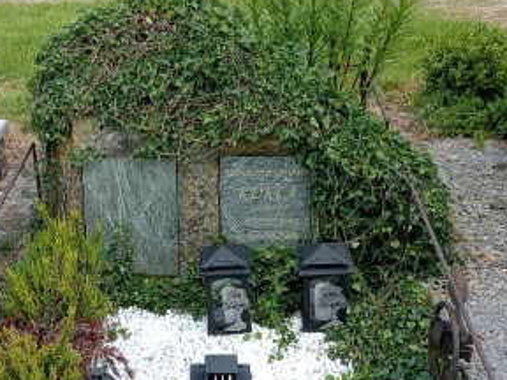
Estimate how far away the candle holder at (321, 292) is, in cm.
253.5
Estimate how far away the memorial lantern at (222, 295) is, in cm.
254.8
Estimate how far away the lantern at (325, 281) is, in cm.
253.5
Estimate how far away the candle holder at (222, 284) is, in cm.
254.8
